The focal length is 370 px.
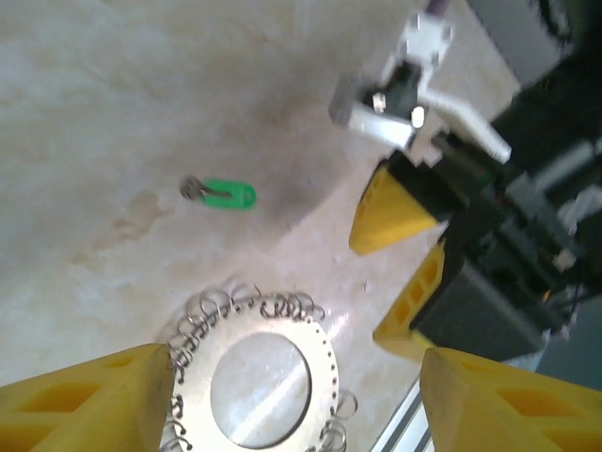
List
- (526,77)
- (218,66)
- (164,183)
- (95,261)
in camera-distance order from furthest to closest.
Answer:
1. (526,77)
2. (218,66)
3. (164,183)
4. (95,261)

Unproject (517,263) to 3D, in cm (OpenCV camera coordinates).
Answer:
(8.9, 1.4, 14.6)

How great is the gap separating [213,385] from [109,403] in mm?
230

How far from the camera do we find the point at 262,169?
338 millimetres

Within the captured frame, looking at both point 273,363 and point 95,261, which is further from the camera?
point 273,363

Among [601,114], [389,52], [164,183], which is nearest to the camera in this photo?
[601,114]

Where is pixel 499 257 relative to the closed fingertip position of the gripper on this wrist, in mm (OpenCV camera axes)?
(79, -23, 49)

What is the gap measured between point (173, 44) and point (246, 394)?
30.2 centimetres

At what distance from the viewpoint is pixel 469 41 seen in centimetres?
54.7

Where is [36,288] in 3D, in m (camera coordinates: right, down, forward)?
(-0.170, 0.039, 0.240)

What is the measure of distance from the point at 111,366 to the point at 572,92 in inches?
8.30

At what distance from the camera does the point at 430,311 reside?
0.146 m

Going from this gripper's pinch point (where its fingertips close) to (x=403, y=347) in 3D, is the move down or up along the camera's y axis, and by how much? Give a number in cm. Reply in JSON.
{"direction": "down", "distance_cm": 1.9}

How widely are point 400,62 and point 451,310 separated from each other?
102 mm

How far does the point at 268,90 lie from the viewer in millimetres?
360

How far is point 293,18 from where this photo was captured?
397mm

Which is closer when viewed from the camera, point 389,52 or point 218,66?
point 218,66

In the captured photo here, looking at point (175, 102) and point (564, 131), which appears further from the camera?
point (175, 102)

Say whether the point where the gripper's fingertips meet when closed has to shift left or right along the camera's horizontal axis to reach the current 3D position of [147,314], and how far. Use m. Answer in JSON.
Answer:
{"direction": "left", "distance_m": 0.108}

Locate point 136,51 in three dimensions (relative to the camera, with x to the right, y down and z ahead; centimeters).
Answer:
(-13.3, -14.9, 30.8)

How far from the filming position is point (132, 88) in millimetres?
300

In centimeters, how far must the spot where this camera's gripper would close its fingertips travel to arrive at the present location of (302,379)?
23.5

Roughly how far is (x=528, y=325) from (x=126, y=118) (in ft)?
0.978

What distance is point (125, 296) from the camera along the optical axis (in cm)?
26.3

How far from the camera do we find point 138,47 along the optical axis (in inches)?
12.19

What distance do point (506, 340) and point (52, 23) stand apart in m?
0.366

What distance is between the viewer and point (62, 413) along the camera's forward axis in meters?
0.062
